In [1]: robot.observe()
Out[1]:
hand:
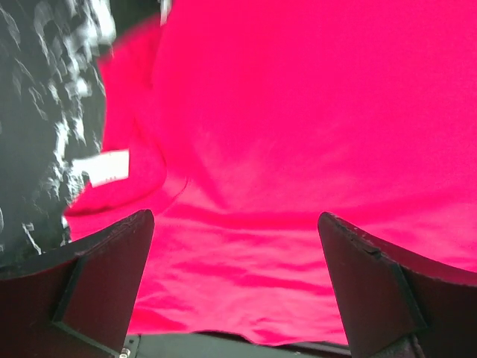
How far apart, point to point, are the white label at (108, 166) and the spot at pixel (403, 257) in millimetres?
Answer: Approximately 273 millimeters
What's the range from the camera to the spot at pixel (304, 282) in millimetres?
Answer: Approximately 355 millimeters
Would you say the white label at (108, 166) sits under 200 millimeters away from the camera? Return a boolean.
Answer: False
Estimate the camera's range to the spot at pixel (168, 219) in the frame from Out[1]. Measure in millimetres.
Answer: Approximately 309 millimeters
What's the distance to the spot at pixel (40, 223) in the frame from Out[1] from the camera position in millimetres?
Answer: Approximately 313 millimeters
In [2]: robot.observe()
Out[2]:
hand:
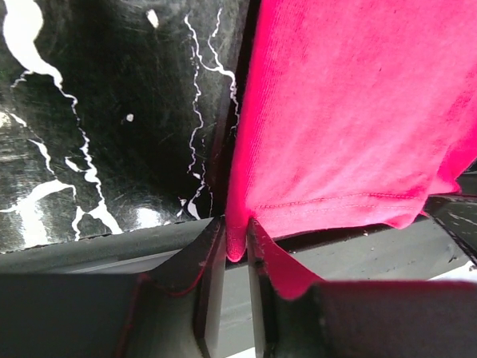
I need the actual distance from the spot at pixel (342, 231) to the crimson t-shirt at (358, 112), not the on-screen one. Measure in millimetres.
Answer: Approximately 101 millimeters
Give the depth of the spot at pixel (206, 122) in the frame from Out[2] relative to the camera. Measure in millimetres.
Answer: Approximately 111 millimeters
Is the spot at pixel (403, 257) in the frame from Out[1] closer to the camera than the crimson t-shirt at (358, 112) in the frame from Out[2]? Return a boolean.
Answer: True
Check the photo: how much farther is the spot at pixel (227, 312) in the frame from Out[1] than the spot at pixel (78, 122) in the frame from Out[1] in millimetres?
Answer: Approximately 93 millimeters
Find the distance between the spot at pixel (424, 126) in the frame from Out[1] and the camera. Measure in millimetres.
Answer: Approximately 289 millimeters
